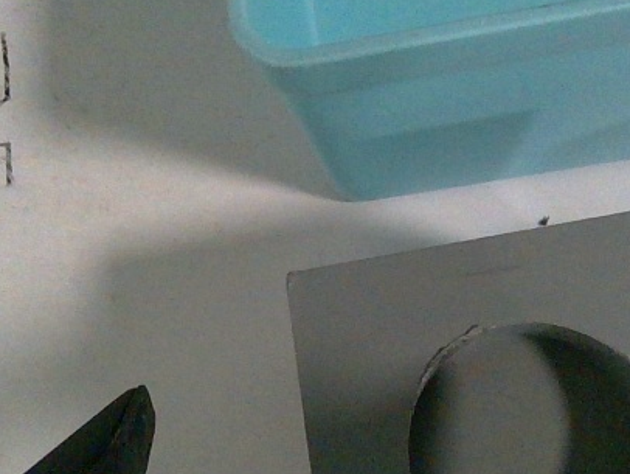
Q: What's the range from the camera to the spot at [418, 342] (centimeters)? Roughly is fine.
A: Approximately 13cm
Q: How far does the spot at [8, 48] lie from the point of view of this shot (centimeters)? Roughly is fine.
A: Approximately 27cm
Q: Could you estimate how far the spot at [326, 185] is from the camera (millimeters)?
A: Approximately 230mm
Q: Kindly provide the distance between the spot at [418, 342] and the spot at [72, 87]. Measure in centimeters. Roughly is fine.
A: Approximately 20cm
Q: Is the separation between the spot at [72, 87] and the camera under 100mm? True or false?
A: False
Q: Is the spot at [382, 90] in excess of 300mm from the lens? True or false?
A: False
